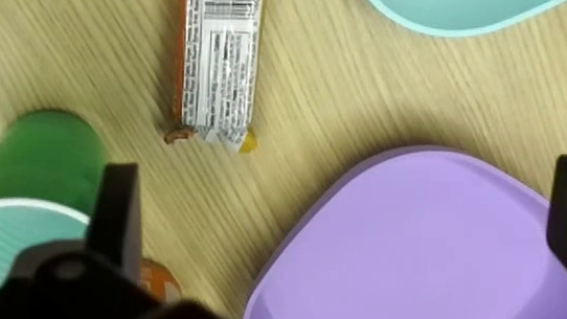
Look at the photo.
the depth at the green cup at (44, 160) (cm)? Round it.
32
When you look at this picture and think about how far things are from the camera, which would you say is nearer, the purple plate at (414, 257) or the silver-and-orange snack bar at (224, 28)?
silver-and-orange snack bar
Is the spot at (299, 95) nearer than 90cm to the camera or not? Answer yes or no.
Yes.
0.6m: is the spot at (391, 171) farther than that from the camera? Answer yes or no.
No.
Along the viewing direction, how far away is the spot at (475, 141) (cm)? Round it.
44
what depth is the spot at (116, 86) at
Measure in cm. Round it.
39
